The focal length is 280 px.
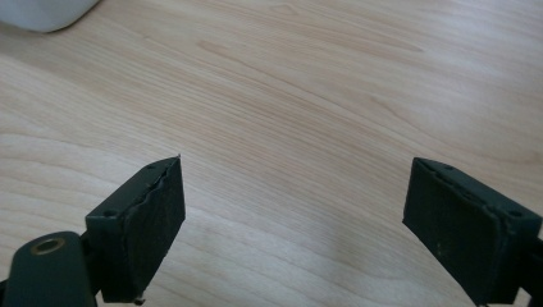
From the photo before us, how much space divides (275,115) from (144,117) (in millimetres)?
74

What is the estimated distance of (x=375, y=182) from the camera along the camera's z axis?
0.14 metres

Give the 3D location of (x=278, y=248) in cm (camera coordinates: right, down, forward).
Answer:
(0.4, 4.3, 12.5)

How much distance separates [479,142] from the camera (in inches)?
6.30

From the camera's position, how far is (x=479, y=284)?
0.223 feet

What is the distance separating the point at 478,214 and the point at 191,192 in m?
0.11

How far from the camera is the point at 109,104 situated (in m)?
0.16

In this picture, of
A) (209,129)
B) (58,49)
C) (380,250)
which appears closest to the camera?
(380,250)

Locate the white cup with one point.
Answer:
[45,13]

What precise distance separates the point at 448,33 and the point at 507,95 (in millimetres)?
61

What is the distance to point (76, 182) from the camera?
5.30 inches

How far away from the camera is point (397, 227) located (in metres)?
0.13

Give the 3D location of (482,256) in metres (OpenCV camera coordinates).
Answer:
(0.051, 0.025, 0.067)

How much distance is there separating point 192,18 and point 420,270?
0.671 ft

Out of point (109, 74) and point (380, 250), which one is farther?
point (109, 74)

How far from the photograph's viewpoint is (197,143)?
14.8cm

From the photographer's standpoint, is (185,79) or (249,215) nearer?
(249,215)

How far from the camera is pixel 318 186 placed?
14.1cm
